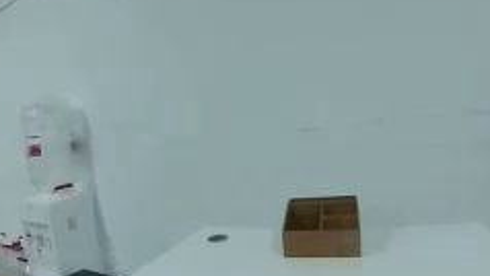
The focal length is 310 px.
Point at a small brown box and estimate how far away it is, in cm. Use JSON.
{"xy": [320, 227], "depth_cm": 76.7}
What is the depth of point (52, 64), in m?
1.689
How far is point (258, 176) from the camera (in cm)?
122.9
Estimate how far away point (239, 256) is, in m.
0.822
